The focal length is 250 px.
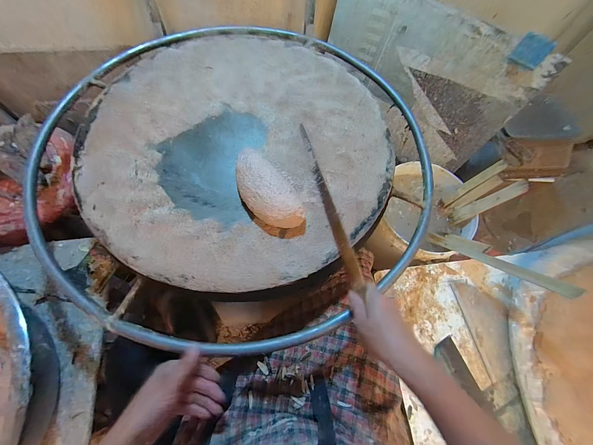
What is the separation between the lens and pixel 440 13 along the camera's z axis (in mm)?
639

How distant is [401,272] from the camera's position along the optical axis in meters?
0.444

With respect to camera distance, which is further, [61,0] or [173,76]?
[61,0]

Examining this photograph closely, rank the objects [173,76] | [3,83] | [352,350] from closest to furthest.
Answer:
[352,350]
[173,76]
[3,83]

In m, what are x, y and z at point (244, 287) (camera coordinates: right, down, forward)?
(-0.084, 0.104, 0.404)

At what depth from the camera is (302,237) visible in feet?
1.467

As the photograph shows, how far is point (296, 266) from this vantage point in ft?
1.398

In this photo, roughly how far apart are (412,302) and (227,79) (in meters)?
0.688

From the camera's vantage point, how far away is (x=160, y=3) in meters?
0.688

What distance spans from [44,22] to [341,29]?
0.875m

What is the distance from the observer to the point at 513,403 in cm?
52.7

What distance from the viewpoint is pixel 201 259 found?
422mm

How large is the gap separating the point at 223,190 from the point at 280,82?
0.312 meters

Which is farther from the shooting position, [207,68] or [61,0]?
[61,0]

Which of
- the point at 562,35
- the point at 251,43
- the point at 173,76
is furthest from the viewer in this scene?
the point at 562,35

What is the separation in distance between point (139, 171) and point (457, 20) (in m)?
0.825

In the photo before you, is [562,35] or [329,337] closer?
[329,337]

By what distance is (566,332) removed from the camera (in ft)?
1.793

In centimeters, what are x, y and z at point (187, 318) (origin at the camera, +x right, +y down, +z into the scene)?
(-44.4, 38.7, 101.4)

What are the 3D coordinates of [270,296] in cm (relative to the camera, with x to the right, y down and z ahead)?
(-11.1, 31.3, 106.4)

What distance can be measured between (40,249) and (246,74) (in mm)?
545

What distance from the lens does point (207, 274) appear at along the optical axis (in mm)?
412

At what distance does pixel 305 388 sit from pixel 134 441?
0.865 ft
